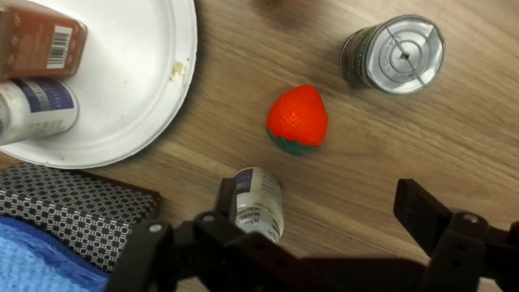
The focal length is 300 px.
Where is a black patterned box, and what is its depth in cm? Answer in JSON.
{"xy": [76, 203], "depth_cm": 21.5}
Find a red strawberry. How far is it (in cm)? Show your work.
Position in the image: (298, 115)
Edge pixels: (286, 91), (306, 152)
Apparent size = sqrt((306 - 286)^2 + (152 - 91)^2) = 64 px
True size ≈ 4.7 cm
Depth = focal length * true size / apparent size = 300 * 4.7 / 64 = 22.0 cm
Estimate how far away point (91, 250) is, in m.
0.217
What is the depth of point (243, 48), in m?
0.234
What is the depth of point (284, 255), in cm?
8.8
